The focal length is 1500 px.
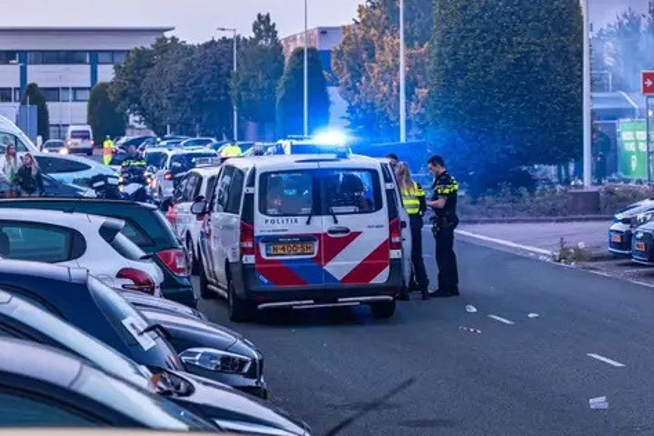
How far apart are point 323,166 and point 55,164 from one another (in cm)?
2126

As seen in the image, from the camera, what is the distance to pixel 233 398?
7251 mm

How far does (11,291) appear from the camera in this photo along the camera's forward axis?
7042mm

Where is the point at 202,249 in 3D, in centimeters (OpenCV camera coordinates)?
(-171, 43, 2057)

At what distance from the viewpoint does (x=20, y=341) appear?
4813 millimetres

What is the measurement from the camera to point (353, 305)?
745 inches

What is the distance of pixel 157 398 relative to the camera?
4.97 meters

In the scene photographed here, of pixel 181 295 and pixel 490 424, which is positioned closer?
pixel 490 424

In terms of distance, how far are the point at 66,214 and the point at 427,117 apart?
30620mm

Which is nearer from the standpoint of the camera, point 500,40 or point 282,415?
point 282,415

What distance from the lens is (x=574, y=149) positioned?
4166 centimetres

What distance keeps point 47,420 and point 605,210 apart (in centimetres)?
3415

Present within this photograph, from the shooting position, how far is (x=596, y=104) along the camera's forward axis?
2191 inches

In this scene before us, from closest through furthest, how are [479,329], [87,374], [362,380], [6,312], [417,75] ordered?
1. [87,374]
2. [6,312]
3. [362,380]
4. [479,329]
5. [417,75]

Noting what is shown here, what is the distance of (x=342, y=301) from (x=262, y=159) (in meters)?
1.97

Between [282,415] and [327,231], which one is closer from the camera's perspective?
[282,415]

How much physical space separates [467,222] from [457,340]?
21.2 m

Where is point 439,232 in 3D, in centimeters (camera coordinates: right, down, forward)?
(148, 19, 1993)

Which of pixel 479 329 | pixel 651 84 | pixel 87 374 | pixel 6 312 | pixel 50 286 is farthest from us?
pixel 651 84

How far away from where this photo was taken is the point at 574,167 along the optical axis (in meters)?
47.4

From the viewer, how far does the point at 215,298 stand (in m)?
20.8

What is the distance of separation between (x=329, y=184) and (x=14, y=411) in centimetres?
1350

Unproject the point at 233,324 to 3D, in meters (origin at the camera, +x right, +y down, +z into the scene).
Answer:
(-1.10, 1.26, 17.76)
